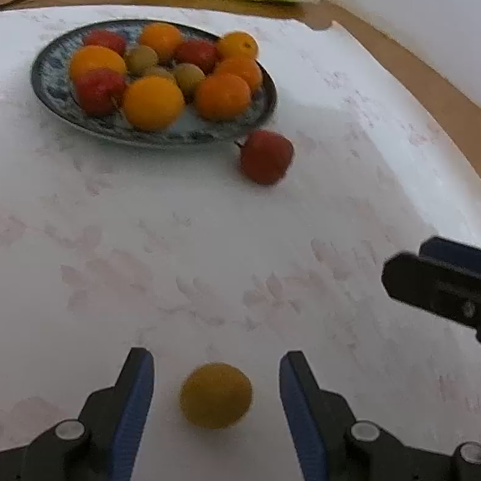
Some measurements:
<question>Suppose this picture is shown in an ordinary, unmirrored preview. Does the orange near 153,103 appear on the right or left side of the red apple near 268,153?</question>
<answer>Left</answer>
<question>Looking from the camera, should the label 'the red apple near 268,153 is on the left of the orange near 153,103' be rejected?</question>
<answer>Yes</answer>
